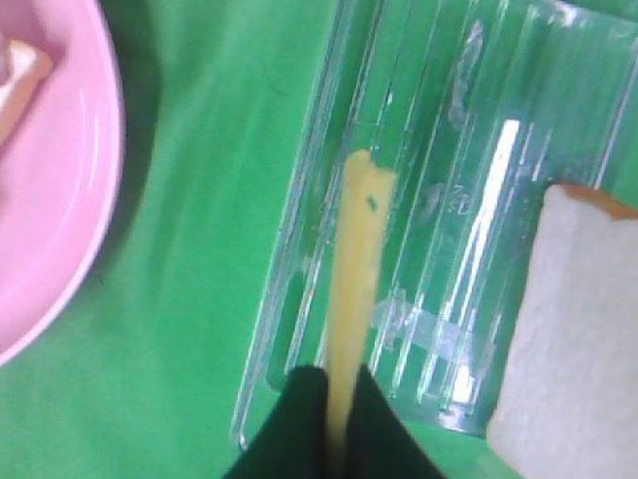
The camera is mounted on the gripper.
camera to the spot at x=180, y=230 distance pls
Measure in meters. 0.260 meters.
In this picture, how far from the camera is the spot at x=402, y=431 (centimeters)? Estimated at 9.4 centimeters.
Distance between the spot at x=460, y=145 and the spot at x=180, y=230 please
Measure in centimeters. Roughly 11.4 centimeters in a straight line.
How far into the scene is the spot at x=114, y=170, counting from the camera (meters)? Approximately 0.226 meters.
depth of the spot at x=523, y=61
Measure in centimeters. I'd estimate 25.5 centimeters.
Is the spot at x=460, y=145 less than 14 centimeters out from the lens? No
